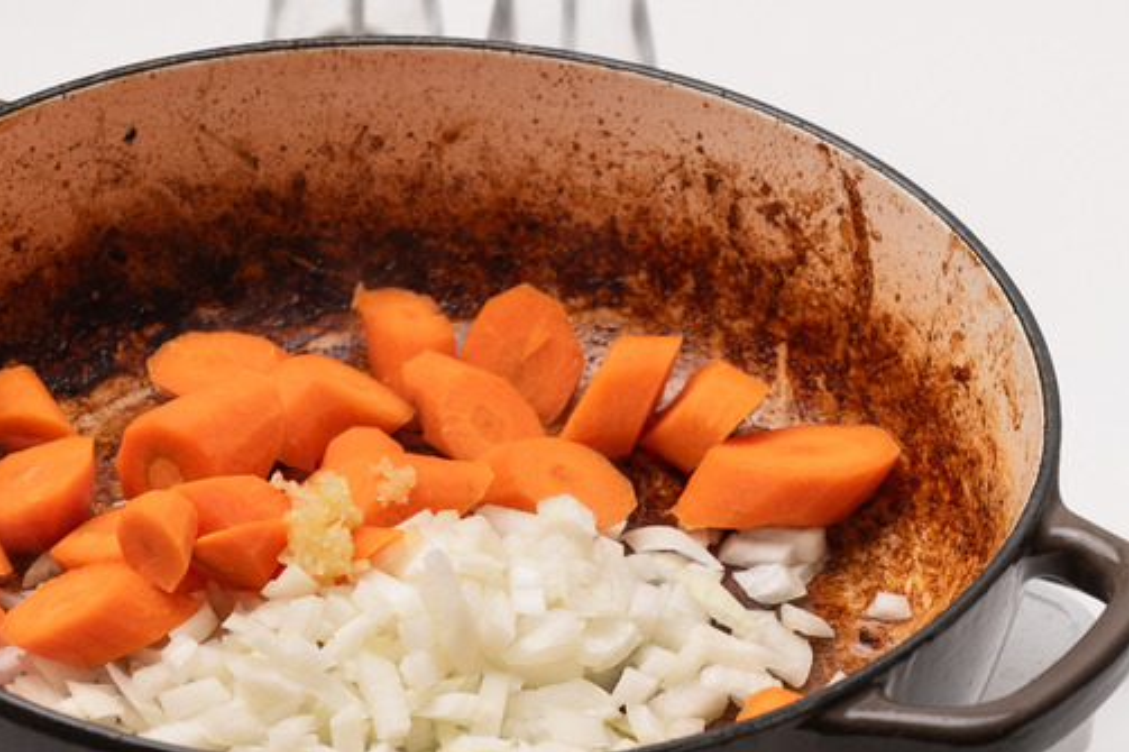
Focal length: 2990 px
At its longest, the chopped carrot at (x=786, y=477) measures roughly 56 mm.
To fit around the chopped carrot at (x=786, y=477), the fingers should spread 23 mm.
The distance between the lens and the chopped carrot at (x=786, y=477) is 711 mm.
